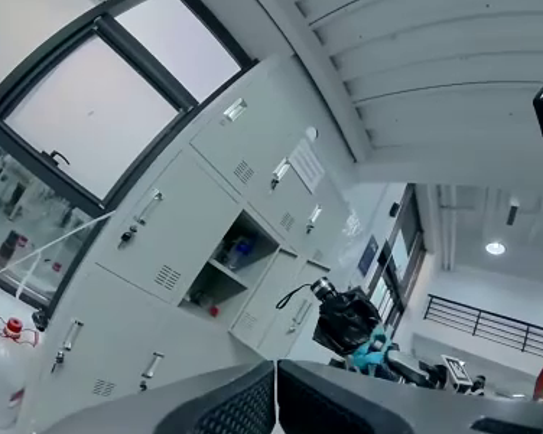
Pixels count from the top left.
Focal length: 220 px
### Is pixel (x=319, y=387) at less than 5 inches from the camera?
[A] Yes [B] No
A

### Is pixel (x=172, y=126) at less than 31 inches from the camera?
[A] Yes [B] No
B

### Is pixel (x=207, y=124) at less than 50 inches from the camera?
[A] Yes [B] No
A

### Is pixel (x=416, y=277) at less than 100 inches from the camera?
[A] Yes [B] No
B

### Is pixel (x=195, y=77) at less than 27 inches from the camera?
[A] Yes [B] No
B

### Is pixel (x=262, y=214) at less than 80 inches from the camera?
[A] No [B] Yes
B

